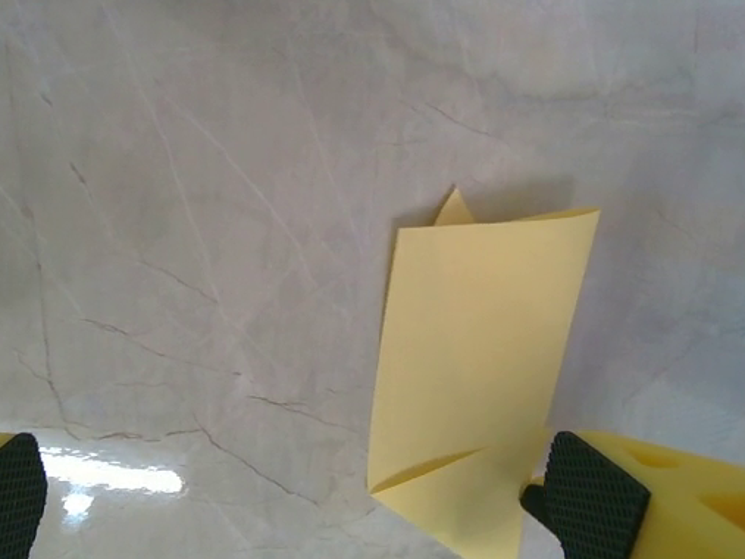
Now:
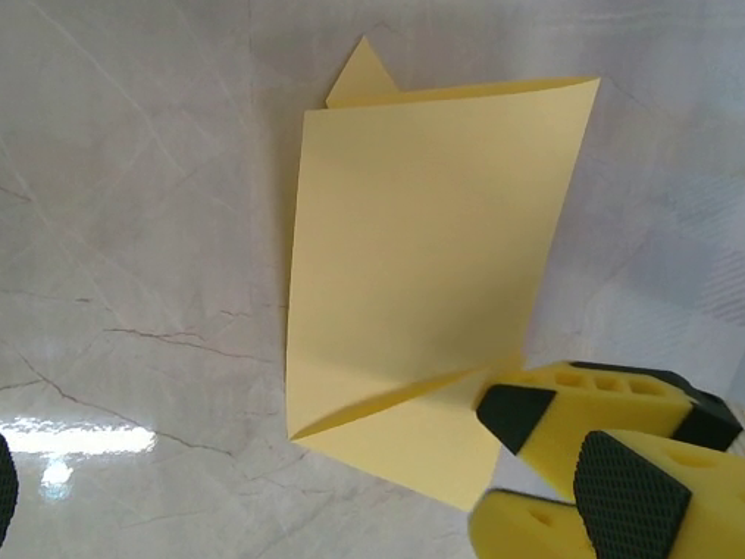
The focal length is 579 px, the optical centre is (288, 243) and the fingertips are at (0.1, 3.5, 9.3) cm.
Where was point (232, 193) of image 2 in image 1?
[347, 301]
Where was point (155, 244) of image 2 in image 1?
[289, 336]
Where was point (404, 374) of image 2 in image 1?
[458, 443]
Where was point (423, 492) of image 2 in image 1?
[466, 557]
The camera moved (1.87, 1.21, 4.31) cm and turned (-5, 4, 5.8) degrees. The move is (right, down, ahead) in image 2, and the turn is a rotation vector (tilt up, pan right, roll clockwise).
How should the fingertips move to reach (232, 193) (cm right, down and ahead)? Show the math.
Same point in image 1: (347, 301)
Lens distortion: small
Without the rotation = (347, 301) rotated by (5, -4, -5.8) degrees = (309, 246)
Shift in x = 309 - 232 = 77 px
Pixels from centre = 309 - 288 = 21 px
Depth = (focal length × move right - pixels from centre × move ahead) / shift = (579 × 1.87 - 21 × 4.31) / 77 = (1082.73 - 90.51) / 77 = 992.22 / 77 = 12.9 cm
Right of the camera = (x - centre x) × depth / focal length = (232 - 288) × 12.9 / 579 = -1.2 cm
Down from the camera = (y - centre y) × depth / focal length = (193 - 243) × 12.9 / 579 = -1.1 cm
From the fingertips = (right, down, depth) - fingertips = (-1.2, -1.1, 12.9) - (0.1, 3.5, 9.3) = (-1.3, -4.6, 3.6) cm
Between the fingers? no
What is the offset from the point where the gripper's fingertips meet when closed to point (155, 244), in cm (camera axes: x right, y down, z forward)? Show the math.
Same point in image 1: (289, 336)
Lens distortion: small
Without the rotation = (289, 336) rotated by (5, -4, -5.8) degrees = (256, 286)
Shift in x = 256 - 155 = 101 px
Pixels from centre = 256 - 288 = -32 px
Depth = (focal length × move right - pixels from centre × move ahead) / shift = (579 × 1.87 - (-32) × 4.31) / 101 = (1082.73 - (-137.92)) / 101 = 1220.65 / 101 = 12.1 cm
Right of the camera = (x - centre x) × depth / focal length = (155 - 288) × 12.1 / 579 = -2.8 cm
Down from the camera = (y - centre y) × depth / focal length = (244 - 243) × 12.1 / 579 = 0.0 cm
From the fingertips = (right, down, depth) - fingertips = (-2.8, 0.0, 12.1) - (0.1, 3.5, 9.3) = (-2.9, -3.5, 2.8) cm
Between the fingers? no
